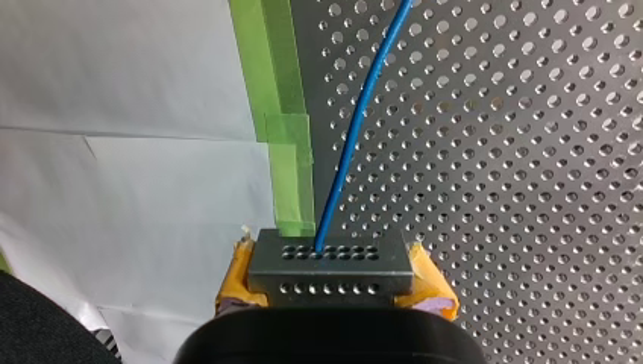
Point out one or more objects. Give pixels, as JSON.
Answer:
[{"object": "blue cable", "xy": [357, 135]}, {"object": "connector", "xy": [331, 261]}]

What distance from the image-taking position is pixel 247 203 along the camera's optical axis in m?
0.452

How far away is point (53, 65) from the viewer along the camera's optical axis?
1.433 feet

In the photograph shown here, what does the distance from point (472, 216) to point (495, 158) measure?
0.184ft

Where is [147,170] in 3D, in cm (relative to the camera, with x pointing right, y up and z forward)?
(-17.8, 2.4, 46.4)

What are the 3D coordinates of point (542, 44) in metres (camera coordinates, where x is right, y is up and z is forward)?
(0.157, 0.108, 0.330)

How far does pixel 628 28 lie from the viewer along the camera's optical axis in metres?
0.313

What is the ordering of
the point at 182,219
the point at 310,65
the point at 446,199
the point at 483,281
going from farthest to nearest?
the point at 182,219
the point at 483,281
the point at 446,199
the point at 310,65

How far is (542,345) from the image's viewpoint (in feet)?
1.453

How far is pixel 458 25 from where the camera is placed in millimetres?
336

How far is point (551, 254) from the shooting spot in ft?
1.309

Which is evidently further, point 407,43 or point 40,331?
point 40,331

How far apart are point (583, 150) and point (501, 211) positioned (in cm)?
7.8

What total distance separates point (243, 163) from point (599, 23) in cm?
30.3

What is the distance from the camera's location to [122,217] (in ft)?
1.663

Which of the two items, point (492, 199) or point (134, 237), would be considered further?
point (134, 237)

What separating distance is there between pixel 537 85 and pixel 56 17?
0.413 metres

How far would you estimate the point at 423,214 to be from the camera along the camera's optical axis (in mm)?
411
